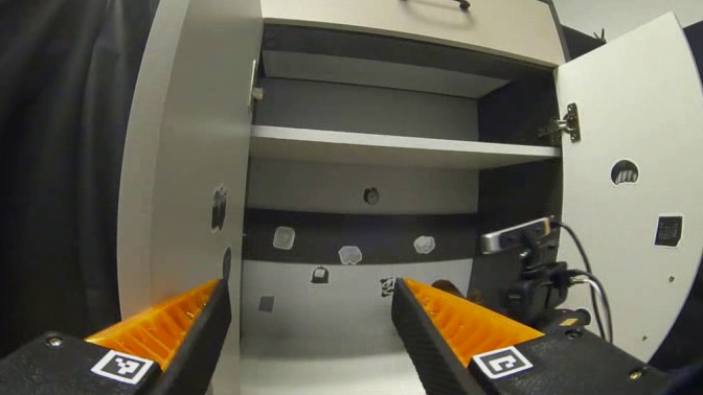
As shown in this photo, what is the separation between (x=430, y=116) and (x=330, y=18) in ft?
1.229

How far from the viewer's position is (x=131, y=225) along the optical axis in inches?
4.11

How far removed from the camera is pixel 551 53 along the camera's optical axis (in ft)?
1.495

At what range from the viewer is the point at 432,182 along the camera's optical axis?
2.241 feet

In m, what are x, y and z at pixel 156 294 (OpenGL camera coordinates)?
(-0.072, -0.047, -0.110)

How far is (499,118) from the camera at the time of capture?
642 mm

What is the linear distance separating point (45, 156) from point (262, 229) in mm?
490

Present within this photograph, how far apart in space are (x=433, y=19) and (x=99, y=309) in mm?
948

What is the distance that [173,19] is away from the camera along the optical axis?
0.339ft

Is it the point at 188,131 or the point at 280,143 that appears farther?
the point at 280,143

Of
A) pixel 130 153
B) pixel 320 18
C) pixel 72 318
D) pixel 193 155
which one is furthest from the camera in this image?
pixel 72 318

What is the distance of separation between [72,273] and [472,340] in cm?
78.7

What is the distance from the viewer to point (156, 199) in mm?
109

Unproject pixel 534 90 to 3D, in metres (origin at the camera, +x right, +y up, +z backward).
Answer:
(0.349, 0.204, -0.529)

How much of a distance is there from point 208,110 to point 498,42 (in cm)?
46.2

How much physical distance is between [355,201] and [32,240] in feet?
2.227

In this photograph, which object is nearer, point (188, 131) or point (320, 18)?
point (188, 131)

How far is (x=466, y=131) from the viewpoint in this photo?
71.1cm

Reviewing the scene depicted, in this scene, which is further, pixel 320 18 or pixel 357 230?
pixel 357 230

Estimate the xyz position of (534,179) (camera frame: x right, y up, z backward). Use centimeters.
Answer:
(33.4, 2.1, -54.8)

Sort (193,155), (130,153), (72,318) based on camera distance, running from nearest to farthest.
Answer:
1. (130,153)
2. (193,155)
3. (72,318)

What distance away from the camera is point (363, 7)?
386 millimetres

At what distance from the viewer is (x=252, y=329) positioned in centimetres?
64.6
